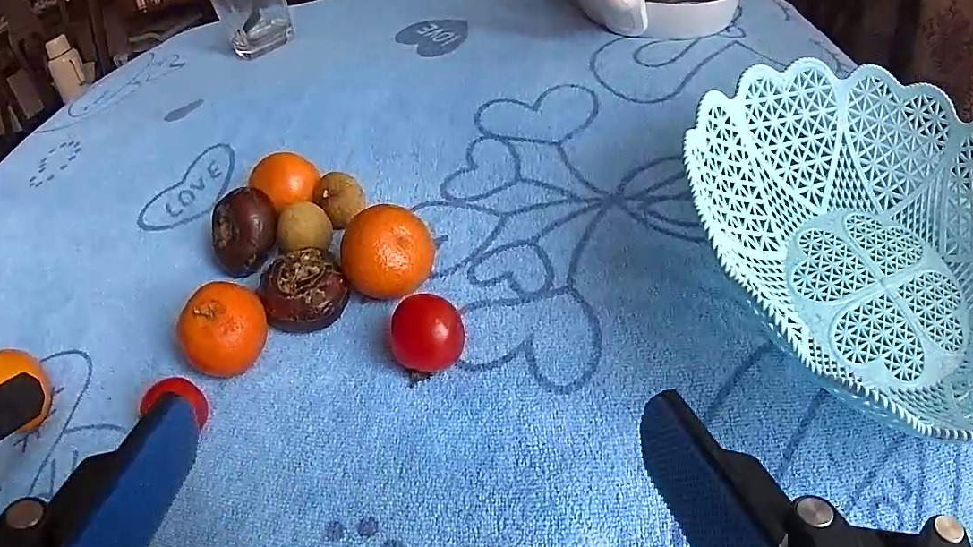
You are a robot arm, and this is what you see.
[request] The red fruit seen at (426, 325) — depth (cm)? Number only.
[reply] 19.4
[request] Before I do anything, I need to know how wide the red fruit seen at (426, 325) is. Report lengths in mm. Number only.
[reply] 27
